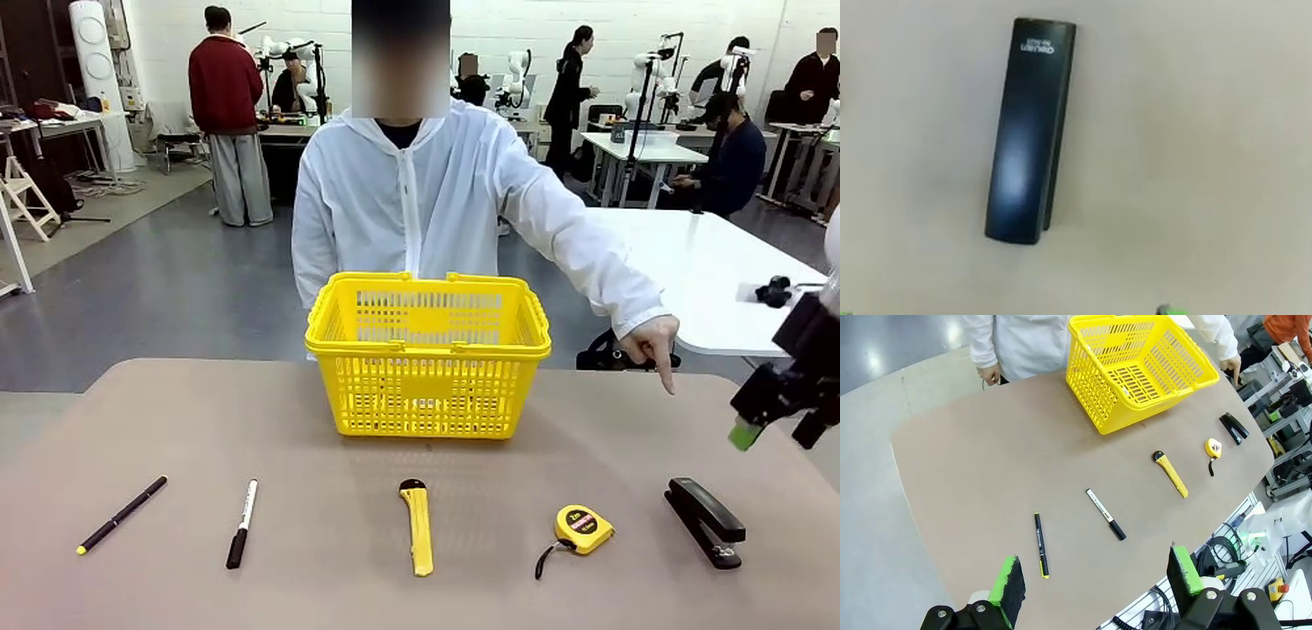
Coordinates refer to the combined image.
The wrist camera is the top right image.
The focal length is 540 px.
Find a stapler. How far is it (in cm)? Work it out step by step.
Location: (1032, 126)
Edges: (1014, 242), (1045, 20)
Span in pixels = sqrt((1045 - 1014)^2 + (242 - 20)^2) = 224 px
Physical span ≈ 11.0 cm
Distance = focal length * physical span / span in pixels = 540 * 11.0 / 224 = 26.5 cm
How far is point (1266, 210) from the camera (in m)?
0.291
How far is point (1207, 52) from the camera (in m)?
0.279
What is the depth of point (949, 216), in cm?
32.4
